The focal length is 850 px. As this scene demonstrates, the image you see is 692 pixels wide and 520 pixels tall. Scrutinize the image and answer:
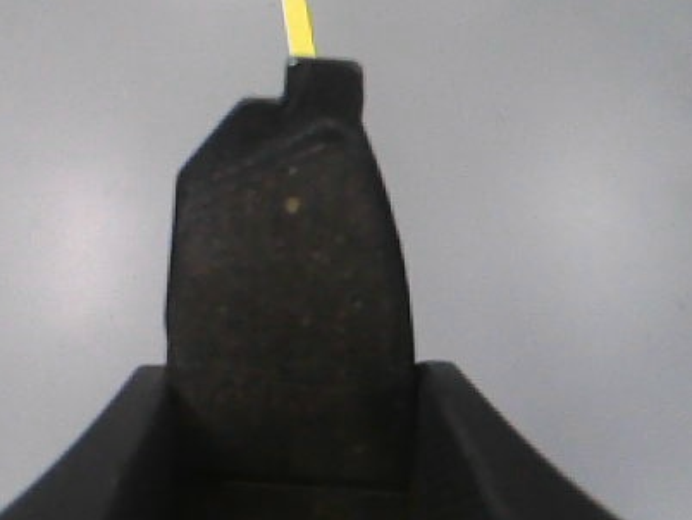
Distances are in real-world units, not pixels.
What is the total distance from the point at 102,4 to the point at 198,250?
182.7 cm

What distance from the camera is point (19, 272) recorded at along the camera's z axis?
1.306 m

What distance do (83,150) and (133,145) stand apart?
88 mm

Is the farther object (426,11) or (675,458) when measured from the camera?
(426,11)

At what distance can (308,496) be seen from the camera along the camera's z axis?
6.34 inches

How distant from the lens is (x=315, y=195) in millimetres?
127

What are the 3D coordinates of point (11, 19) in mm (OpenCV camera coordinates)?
(-705, -506, 1730)

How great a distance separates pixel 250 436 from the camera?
95mm

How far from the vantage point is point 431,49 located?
1.820m

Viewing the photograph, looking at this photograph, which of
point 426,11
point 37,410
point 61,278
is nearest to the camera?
point 37,410

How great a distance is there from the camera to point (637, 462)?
1.213 metres

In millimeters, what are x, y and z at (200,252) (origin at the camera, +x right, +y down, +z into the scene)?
(-22, -1, 128)

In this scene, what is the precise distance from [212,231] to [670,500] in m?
1.190

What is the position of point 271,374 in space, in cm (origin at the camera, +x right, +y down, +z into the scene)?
(-1.1, 1.7, 12.7)

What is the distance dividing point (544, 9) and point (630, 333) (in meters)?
0.916

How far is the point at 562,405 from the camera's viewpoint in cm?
126.0

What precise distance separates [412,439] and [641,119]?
5.616 feet

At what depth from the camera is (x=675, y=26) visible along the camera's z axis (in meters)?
1.958

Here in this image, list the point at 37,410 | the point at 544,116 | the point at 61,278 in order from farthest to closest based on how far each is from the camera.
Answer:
1. the point at 544,116
2. the point at 61,278
3. the point at 37,410

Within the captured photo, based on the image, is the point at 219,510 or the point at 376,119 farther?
the point at 376,119

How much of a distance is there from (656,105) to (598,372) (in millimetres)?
707

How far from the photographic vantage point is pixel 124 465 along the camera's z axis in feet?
0.324

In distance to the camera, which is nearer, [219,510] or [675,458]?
[219,510]
